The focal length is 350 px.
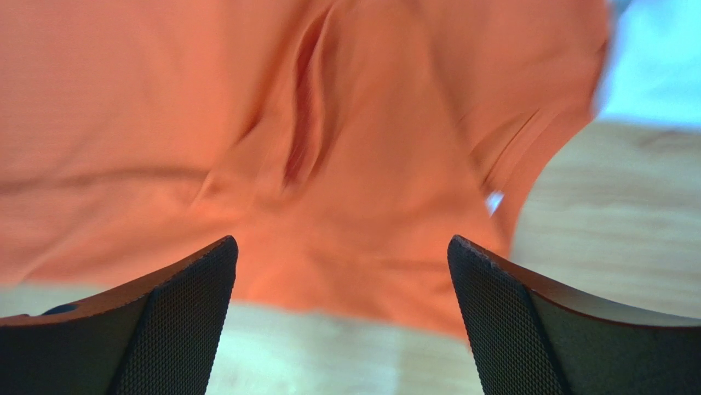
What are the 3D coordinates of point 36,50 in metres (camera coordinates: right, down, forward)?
(-0.224, -0.105, 0.253)

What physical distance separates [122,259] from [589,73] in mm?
374

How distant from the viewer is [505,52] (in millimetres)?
209

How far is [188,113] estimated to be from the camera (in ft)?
0.82

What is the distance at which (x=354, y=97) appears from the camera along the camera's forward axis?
23.1 cm

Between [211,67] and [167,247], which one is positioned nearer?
[211,67]

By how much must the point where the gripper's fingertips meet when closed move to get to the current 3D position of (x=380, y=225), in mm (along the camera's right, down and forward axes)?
(26, 4, 108)

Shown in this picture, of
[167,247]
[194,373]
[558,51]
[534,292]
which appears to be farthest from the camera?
[167,247]

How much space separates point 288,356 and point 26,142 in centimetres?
27.8

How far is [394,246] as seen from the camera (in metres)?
0.26

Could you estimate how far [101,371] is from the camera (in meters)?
0.07

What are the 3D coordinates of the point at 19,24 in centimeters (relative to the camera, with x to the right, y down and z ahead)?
(-23.1, -12.1, 24.9)

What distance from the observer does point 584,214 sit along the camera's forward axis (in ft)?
0.77

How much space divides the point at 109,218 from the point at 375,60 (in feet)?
0.82

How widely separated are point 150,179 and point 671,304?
0.39 meters

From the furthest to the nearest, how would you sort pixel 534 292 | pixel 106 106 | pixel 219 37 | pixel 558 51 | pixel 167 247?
pixel 167 247 → pixel 106 106 → pixel 219 37 → pixel 558 51 → pixel 534 292

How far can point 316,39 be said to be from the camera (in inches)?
8.77

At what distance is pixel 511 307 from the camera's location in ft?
0.30

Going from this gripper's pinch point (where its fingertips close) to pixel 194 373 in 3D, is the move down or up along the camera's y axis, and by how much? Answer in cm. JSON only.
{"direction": "down", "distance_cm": 3.7}

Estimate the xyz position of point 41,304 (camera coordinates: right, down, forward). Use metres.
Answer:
(-0.294, 0.105, 0.338)

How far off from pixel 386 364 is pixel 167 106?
0.878 ft

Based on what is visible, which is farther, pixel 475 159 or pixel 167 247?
pixel 167 247

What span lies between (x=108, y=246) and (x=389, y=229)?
9.51 inches

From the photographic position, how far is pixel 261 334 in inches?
12.15

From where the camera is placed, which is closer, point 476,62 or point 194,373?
point 194,373

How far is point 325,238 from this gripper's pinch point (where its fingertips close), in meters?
0.12

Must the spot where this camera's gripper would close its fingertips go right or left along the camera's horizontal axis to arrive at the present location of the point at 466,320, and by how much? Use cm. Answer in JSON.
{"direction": "right", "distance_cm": 4.4}
